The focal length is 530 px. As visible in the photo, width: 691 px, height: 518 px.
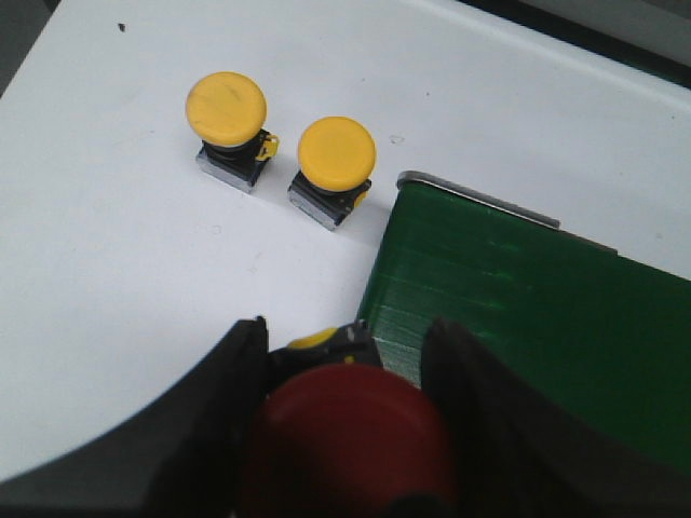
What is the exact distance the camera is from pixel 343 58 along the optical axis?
354 millimetres

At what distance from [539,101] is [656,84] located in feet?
0.297

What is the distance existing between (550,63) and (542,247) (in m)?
0.174

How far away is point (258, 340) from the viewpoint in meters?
0.121

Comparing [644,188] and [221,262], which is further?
[644,188]

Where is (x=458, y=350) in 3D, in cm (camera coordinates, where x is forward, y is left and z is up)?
(10.7, -2.3, -2.3)

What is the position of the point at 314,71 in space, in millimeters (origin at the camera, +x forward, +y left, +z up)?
(349, 21, 107)

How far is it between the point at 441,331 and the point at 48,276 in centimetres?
25.7

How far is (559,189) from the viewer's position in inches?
13.65

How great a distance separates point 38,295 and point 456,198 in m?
0.231

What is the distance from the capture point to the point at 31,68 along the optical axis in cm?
32.6

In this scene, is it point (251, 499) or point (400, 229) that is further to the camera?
point (400, 229)

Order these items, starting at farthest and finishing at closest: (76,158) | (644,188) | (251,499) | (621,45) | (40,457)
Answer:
(621,45)
(644,188)
(76,158)
(40,457)
(251,499)

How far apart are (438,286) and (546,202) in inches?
5.29

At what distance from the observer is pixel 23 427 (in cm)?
27.5

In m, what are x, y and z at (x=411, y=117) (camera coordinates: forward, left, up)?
(0.348, -0.043, 0.078)

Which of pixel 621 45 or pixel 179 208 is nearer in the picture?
pixel 179 208

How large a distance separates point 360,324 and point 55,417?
0.739ft

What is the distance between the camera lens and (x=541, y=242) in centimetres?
26.1

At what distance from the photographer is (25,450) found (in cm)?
27.2

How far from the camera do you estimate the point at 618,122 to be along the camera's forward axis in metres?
0.365

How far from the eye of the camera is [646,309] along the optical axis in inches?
10.18

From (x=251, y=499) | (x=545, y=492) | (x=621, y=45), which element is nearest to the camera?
(x=545, y=492)
